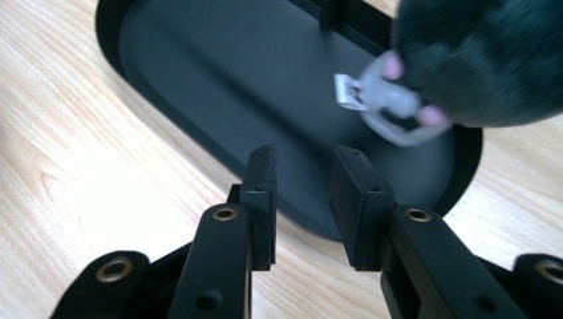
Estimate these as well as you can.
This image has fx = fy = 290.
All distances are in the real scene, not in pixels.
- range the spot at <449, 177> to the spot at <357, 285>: 3.9 inches
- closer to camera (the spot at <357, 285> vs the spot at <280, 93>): the spot at <357, 285>
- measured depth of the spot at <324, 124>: 8.4 inches
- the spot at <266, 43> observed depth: 9.2 inches
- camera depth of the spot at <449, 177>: 7.9 inches
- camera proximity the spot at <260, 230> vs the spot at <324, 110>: the spot at <260, 230>
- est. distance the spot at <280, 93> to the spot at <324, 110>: 1.4 inches
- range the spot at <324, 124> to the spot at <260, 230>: 5.8 inches
